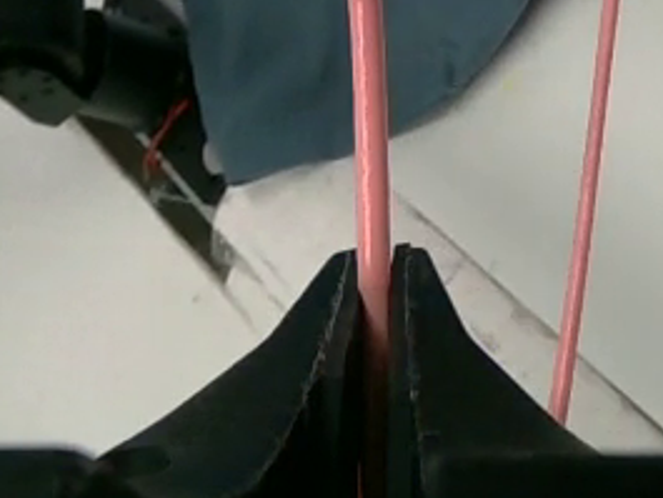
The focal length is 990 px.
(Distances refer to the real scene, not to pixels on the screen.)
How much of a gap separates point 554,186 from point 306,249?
0.500ft

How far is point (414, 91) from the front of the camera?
45.5 cm

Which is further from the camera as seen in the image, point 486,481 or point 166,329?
point 166,329

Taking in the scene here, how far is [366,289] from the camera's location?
127 millimetres

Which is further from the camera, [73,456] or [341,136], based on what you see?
[341,136]

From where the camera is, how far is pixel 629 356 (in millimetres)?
375

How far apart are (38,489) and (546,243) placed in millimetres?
384

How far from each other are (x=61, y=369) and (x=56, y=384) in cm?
1.0

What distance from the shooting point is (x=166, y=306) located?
2.004 ft

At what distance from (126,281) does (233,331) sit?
11.6 cm

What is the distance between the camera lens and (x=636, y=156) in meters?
0.380

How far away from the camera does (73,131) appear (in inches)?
28.09

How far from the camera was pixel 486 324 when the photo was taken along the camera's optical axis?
1.393 feet

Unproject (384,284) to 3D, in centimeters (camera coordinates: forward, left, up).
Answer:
(12.8, -0.7, -0.4)

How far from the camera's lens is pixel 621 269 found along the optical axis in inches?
14.97

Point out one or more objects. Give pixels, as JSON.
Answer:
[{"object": "pink rod", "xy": [364, 81]}]

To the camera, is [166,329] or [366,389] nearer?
[366,389]

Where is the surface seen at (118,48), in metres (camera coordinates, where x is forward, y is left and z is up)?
(0.565, 0.120, 0.114)
